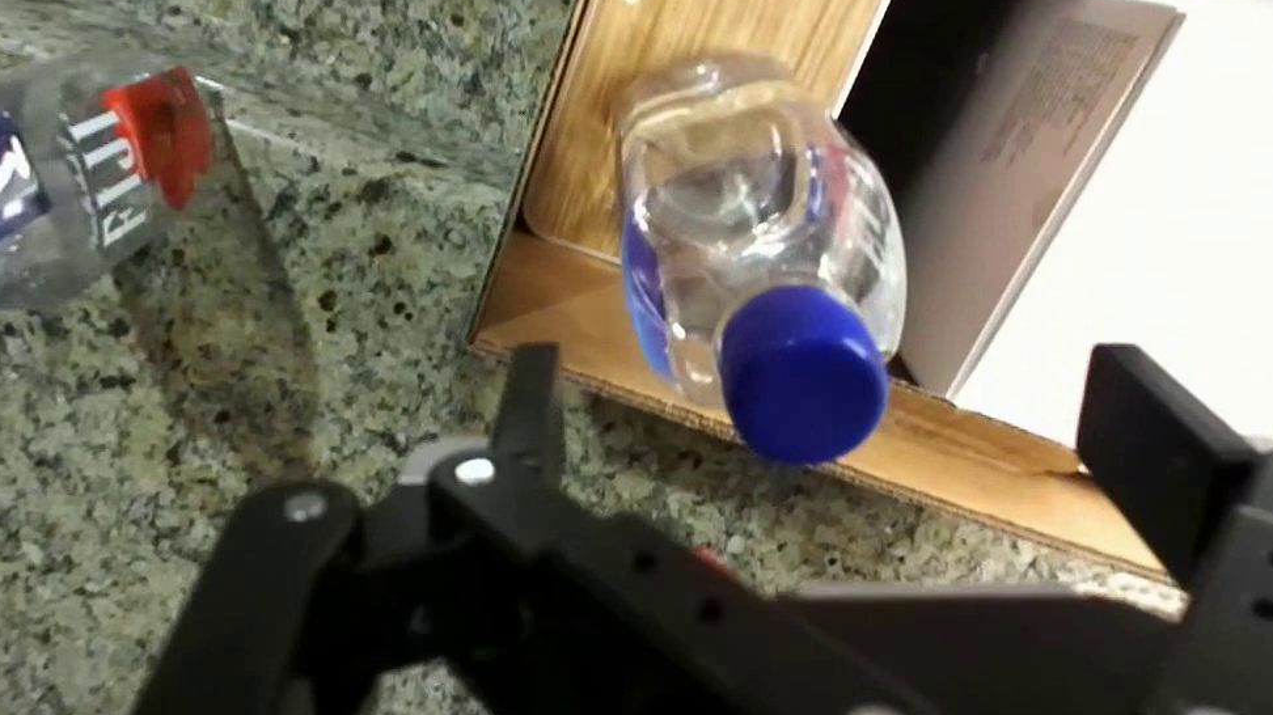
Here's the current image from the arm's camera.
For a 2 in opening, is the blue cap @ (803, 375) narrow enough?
Yes.
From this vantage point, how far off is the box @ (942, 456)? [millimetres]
309 mm or so.
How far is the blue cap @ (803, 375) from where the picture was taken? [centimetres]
17.8 cm or so.
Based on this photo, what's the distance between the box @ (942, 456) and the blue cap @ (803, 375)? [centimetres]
Roughly 15.1 cm.
